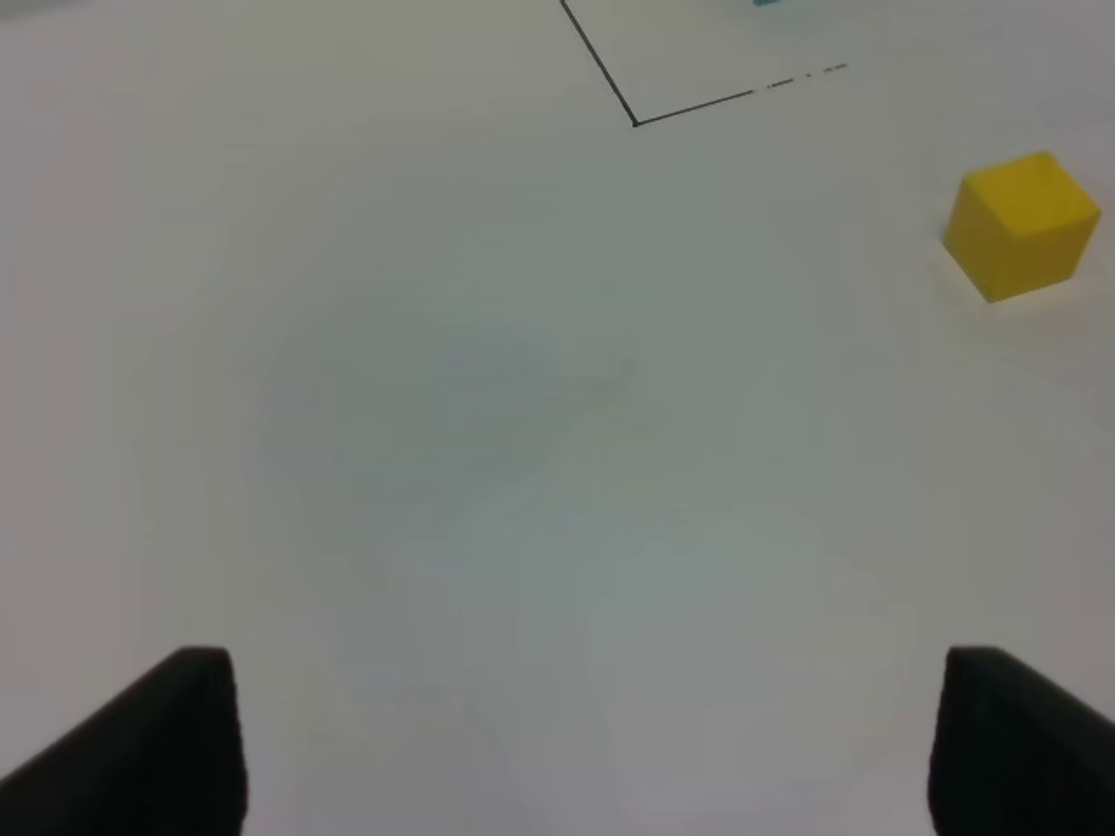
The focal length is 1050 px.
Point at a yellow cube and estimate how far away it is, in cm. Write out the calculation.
Location: (1023, 222)
Edges: (1003, 164), (1040, 286)
Apparent span = sqrt((1040 - 1003)^2 + (286 - 164)^2) = 127 px
Real span ≈ 5.2 cm
Distance from the camera = focal length * real span / apparent span = 1050 * 5.2 / 127 = 43.0 cm
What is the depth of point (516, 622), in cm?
35.5
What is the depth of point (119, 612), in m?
0.36
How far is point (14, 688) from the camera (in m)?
0.35
